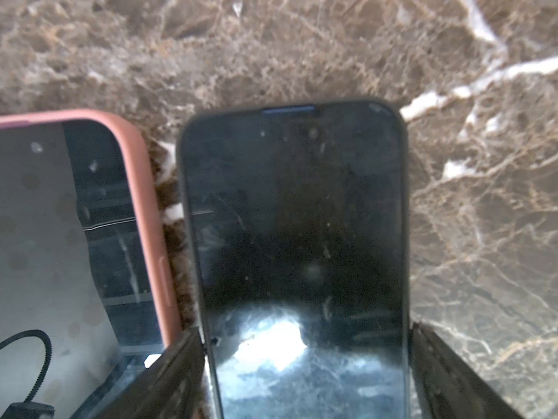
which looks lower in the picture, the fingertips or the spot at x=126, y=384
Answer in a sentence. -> The spot at x=126, y=384 is lower in the picture.
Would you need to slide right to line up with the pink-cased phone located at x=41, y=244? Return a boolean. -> False
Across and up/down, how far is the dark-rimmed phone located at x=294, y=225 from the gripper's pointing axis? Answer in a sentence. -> The alignment correction needed for the dark-rimmed phone located at x=294, y=225 in the end effector's frame is 0.003 m to the left and 0.041 m up.
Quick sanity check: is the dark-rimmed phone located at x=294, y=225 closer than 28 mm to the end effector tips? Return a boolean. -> False
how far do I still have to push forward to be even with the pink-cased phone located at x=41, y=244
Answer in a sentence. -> Projected onto the approach axis, the distance from the fingertips to the pink-cased phone located at x=41, y=244 comes to 0.008 m.
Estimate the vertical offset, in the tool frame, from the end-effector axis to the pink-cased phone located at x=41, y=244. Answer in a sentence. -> In the gripper's frame, the vertical correction needed to align with the pink-cased phone located at x=41, y=244 is 0.035 m up.
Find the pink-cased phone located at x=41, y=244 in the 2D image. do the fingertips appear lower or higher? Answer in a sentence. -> In the 2D image, the fingertips appear lower than the pink-cased phone located at x=41, y=244.
